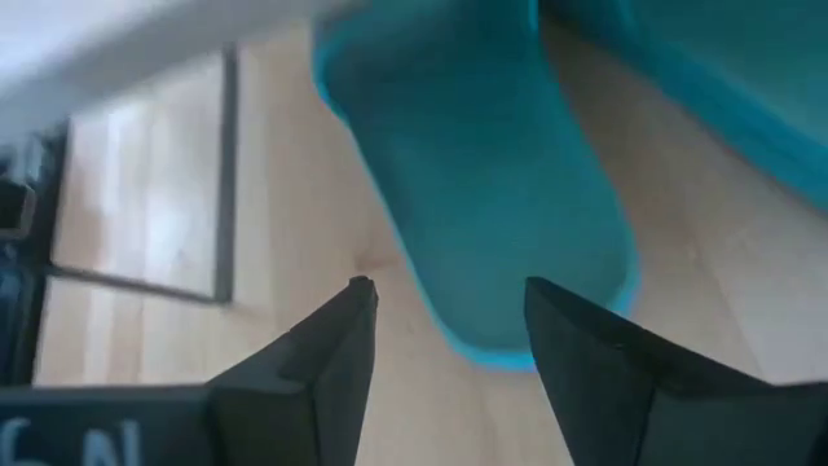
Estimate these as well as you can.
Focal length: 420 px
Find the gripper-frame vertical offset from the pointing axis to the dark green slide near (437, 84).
Up 5.1 centimeters.

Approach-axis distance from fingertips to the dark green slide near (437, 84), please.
13.6 centimeters.

